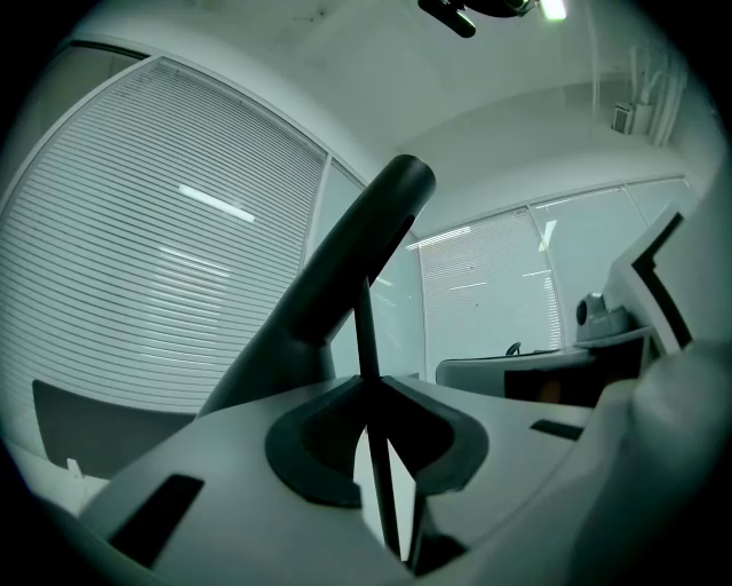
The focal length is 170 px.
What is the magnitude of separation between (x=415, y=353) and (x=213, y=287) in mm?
1346

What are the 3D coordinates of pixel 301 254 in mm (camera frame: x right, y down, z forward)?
(-286, -163, 710)

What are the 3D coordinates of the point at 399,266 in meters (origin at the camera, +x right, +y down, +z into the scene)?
(0.259, -0.211, 1.366)

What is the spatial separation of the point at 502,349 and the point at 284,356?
153.1 centimetres

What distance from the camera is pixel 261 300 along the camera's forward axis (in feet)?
1.812

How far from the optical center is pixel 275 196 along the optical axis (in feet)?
2.091

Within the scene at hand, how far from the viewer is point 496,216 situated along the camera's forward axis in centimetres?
128.8

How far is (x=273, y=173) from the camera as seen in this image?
2.096ft

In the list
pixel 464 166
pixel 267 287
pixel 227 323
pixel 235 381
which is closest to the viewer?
pixel 235 381

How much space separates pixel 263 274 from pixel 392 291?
853 millimetres

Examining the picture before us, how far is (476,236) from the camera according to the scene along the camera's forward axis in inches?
54.75

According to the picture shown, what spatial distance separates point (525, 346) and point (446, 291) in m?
0.791

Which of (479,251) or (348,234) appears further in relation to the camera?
(479,251)

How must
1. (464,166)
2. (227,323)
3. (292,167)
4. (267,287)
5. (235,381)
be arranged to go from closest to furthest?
(235,381) < (227,323) < (267,287) < (292,167) < (464,166)

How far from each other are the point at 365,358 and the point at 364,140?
1.903m

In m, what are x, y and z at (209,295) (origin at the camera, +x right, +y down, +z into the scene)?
(-0.484, 0.011, 0.422)

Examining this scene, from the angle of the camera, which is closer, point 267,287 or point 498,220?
point 267,287

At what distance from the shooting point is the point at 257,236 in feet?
1.865

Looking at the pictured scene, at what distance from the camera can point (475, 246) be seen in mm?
1385

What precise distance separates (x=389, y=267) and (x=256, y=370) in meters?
1.194

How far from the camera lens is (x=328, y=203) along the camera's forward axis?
2.888 ft

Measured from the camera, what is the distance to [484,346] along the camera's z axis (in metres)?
1.187

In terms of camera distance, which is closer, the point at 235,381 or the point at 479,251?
the point at 235,381
